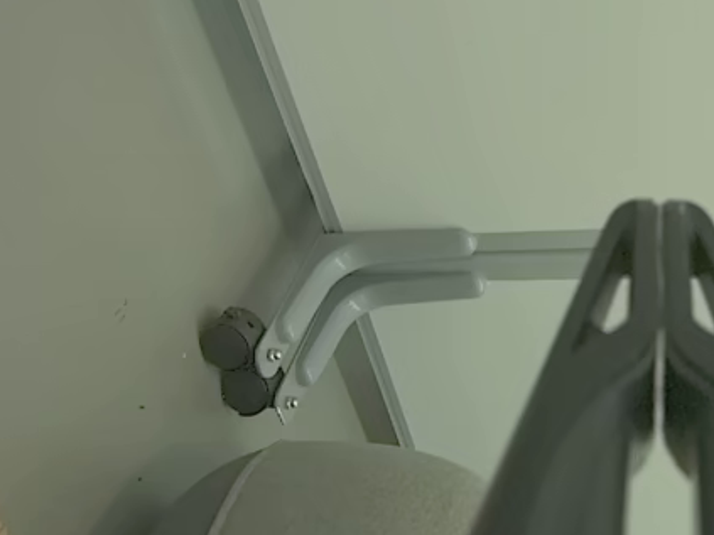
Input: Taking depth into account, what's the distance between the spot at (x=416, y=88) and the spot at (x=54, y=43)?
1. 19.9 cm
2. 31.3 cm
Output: 2
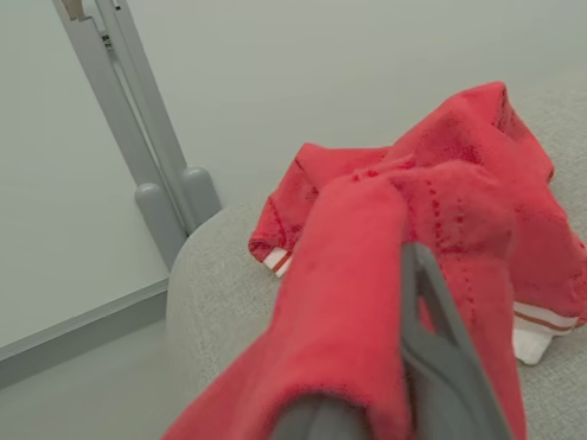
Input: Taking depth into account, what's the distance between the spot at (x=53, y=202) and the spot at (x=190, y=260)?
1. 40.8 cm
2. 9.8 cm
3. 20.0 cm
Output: 1
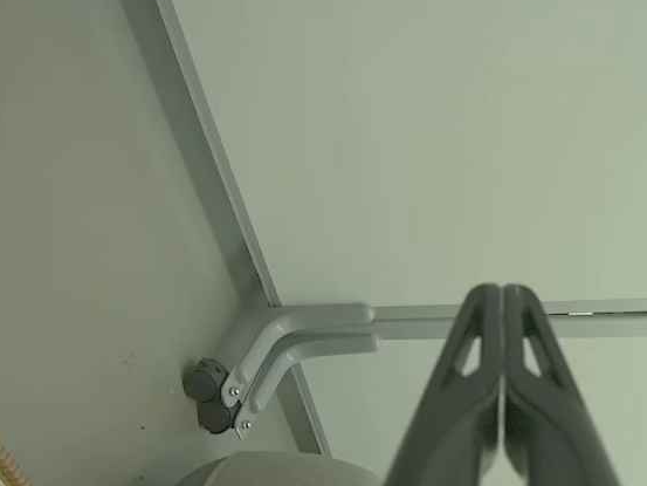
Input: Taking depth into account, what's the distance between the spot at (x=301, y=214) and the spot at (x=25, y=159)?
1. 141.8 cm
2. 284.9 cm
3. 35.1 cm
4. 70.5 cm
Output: 3
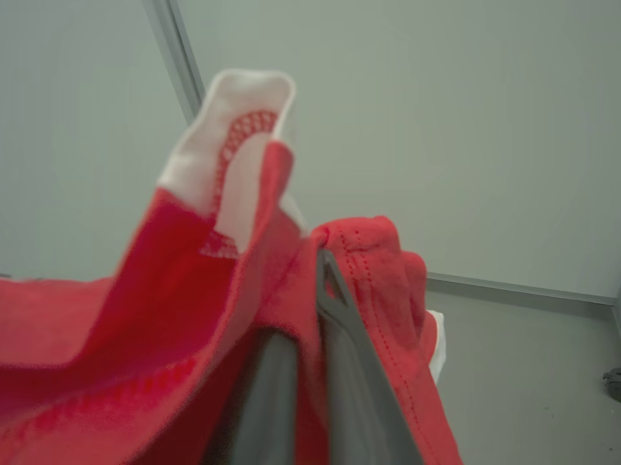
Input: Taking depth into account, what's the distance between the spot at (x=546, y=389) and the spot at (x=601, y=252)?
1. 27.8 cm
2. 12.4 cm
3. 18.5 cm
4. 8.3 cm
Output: 1
